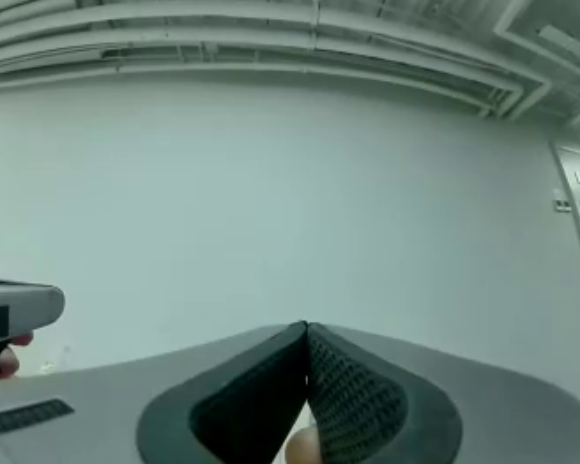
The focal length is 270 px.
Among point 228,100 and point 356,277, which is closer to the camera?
point 356,277

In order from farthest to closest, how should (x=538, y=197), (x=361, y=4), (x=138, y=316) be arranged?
(x=538, y=197) → (x=361, y=4) → (x=138, y=316)

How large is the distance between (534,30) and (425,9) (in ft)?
2.44

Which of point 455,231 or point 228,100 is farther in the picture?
point 228,100

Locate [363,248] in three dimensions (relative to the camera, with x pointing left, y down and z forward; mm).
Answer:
(-349, 84, 1250)

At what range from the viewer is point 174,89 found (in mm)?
1466

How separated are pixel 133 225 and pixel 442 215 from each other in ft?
5.26

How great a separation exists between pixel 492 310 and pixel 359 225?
86.4cm

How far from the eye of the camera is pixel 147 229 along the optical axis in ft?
3.98

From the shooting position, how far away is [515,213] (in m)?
1.37

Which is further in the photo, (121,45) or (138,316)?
(121,45)

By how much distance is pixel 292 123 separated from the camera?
4.717 ft

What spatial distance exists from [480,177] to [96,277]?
2.20m

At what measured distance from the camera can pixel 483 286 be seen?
1226 millimetres

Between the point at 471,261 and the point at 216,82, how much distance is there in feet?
6.02

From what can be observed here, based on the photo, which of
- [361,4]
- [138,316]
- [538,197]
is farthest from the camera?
[538,197]

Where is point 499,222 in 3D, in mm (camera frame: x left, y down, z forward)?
(-1256, -28, 1343)

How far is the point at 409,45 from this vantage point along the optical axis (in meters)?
1.21

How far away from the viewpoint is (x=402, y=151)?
56.50 inches

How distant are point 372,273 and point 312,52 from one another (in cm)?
134.7

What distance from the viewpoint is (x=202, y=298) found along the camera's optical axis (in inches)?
45.06

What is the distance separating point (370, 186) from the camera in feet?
4.43

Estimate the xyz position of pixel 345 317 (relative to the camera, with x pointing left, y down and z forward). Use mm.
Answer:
(-242, 383, 1154)
